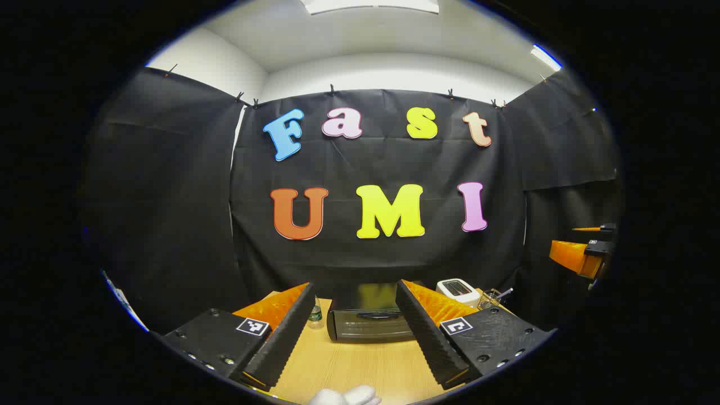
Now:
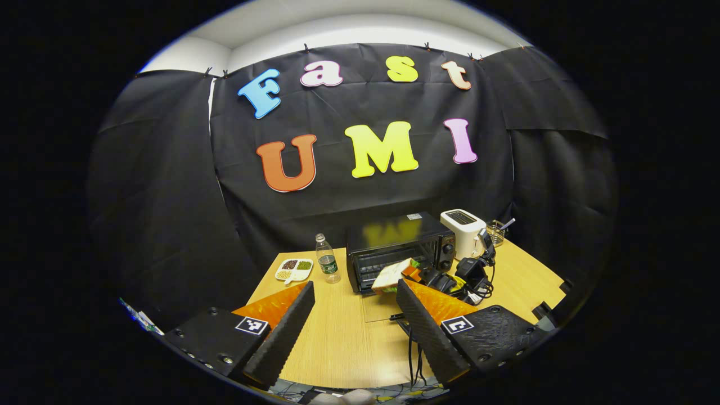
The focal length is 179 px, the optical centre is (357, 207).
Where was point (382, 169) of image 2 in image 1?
[387, 232]
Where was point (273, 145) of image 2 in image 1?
[287, 192]
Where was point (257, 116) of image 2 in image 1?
[277, 158]
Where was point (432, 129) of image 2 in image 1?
[444, 193]
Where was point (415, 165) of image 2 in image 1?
[421, 232]
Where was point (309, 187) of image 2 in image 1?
[314, 239]
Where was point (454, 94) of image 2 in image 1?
[472, 152]
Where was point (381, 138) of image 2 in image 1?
[391, 201]
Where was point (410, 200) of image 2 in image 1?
[411, 265]
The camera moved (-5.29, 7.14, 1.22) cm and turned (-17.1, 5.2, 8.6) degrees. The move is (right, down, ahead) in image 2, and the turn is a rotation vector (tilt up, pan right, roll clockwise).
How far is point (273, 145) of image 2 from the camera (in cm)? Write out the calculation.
Match in image 1: (287, 192)
Lens distortion: too large to triangulate
Estimated depth ≈ 78.8 cm
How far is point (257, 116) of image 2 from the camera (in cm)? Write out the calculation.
Match in image 1: (277, 158)
Lens distortion: too large to triangulate
Estimated depth ≈ 72.8 cm
